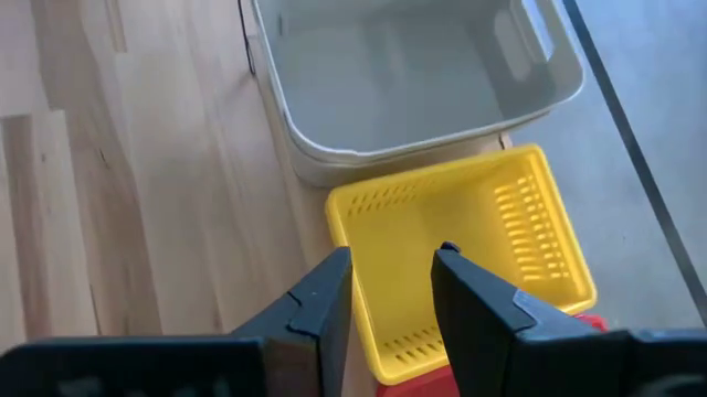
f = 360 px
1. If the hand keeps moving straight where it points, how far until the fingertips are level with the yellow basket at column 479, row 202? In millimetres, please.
182
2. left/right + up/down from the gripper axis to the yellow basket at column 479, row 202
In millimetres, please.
right by 88, down by 50
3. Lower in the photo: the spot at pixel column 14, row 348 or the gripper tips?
the spot at pixel column 14, row 348
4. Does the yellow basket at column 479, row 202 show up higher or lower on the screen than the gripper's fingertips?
higher
